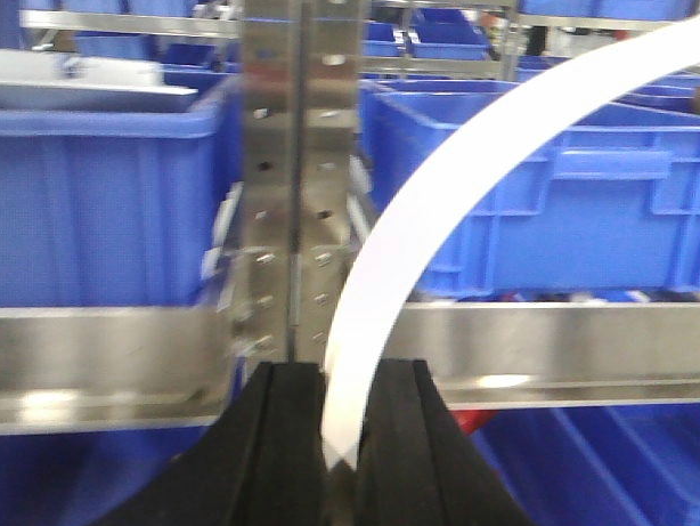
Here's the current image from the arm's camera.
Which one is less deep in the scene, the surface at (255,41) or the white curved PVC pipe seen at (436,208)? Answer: white curved PVC pipe seen at (436,208)
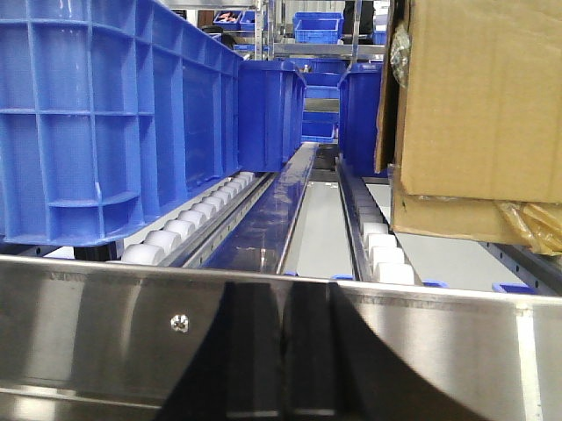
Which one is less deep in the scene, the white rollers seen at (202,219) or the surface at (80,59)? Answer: surface at (80,59)
